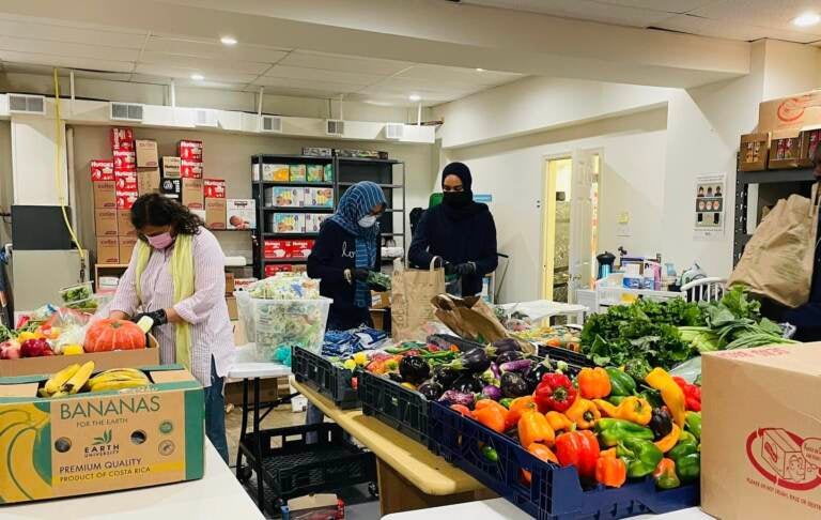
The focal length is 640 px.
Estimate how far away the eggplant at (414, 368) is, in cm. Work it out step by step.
Opposite edges: (398, 368), (431, 368)
Real size ≈ 9.9 cm
Apparent size = 431 - 398 = 33 px
Depth = focal length · real size / apparent size = 640 · 9.9 / 33 = 192.0 cm
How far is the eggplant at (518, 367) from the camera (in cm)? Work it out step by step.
Opposite edges: (499, 366), (532, 365)
Real size ≈ 9.4 cm
Apparent size = √((532 - 499)² + (366 - 365)²) = 33 px
Depth = focal length · real size / apparent size = 640 · 9.4 / 33 = 182.3 cm
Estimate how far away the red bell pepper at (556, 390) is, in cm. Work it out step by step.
Opposite edges: (533, 393), (578, 393)
Real size ≈ 10.5 cm
Apparent size = 578 - 533 = 45 px
Depth = focal length · real size / apparent size = 640 · 10.5 / 45 = 149.3 cm
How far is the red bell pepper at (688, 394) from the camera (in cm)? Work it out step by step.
Opposite edges: (681, 377), (695, 411)
Real size ≈ 9.5 cm
Apparent size = √((695 - 681)² + (411 - 377)²) = 37 px
Depth = focal length · real size / apparent size = 640 · 9.5 / 37 = 164.3 cm
